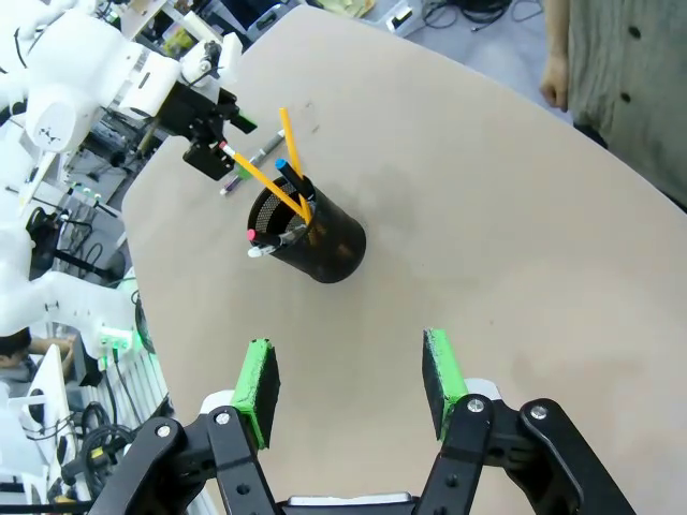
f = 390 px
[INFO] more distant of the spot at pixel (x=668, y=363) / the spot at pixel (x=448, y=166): the spot at pixel (x=448, y=166)
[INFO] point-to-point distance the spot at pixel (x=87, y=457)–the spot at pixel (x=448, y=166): 93.0 cm
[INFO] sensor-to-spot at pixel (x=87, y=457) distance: 67.8 cm
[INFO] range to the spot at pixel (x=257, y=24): 163.8 cm
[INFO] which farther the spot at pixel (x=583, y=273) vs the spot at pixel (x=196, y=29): the spot at pixel (x=196, y=29)
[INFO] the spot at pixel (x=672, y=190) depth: 36.2 cm
